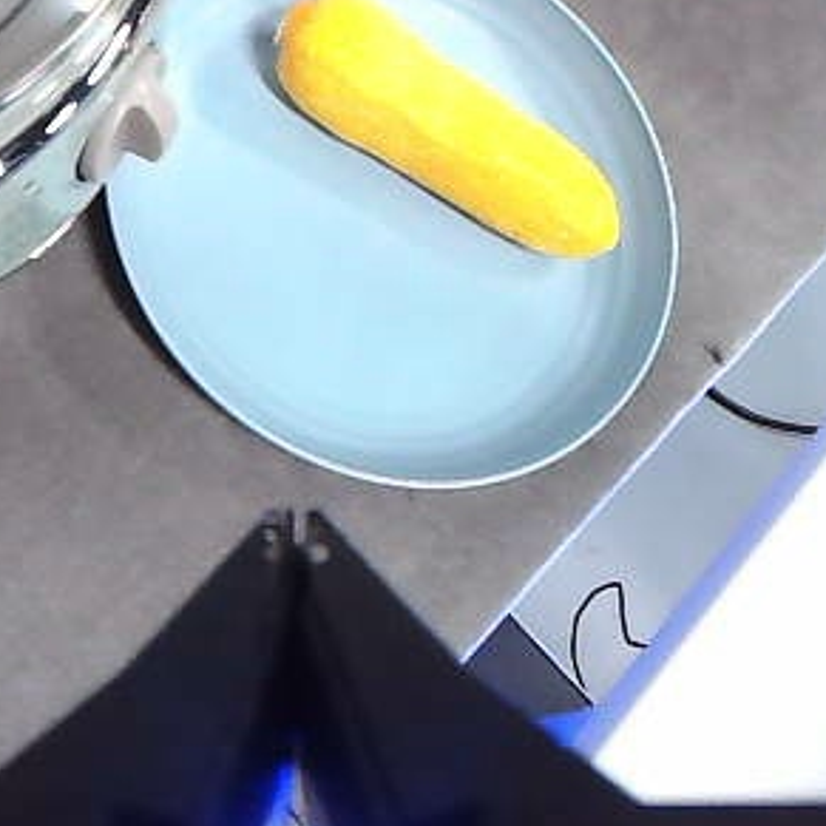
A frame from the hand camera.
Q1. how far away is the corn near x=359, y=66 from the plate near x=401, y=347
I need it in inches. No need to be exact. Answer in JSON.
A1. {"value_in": 4}

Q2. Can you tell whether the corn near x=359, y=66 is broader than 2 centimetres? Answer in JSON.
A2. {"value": true}

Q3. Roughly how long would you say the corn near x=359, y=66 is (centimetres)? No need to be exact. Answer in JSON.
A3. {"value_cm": 13}

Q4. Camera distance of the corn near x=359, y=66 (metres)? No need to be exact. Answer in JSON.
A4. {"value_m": 0.41}

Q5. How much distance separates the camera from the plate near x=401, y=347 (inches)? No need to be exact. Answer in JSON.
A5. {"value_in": 16}

